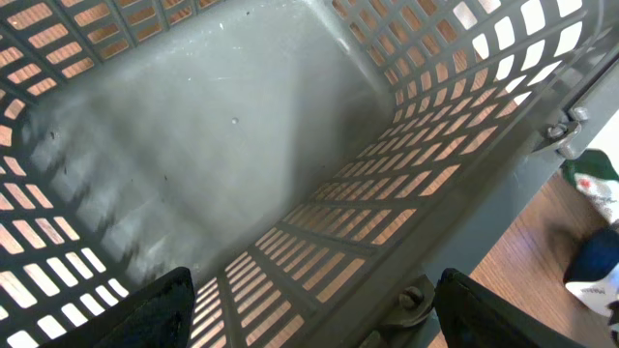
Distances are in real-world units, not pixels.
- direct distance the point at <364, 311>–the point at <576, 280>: 0.513 meters
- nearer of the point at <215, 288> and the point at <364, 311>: the point at <364, 311>
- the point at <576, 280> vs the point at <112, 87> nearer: the point at <112, 87>
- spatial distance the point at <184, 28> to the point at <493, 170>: 0.339 meters
